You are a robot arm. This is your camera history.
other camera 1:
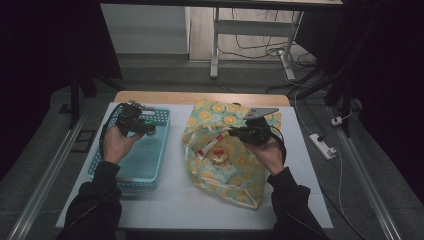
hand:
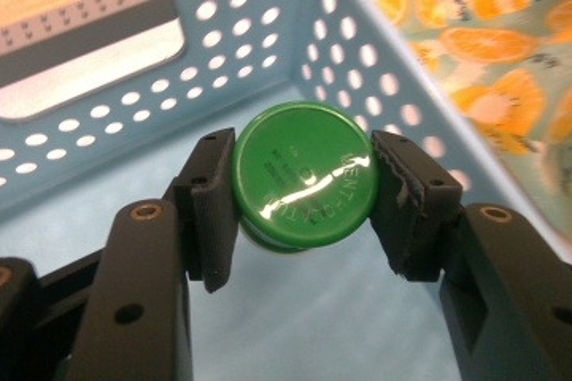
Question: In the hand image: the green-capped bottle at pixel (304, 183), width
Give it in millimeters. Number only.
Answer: 34

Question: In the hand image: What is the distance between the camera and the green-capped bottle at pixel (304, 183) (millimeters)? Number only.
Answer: 82

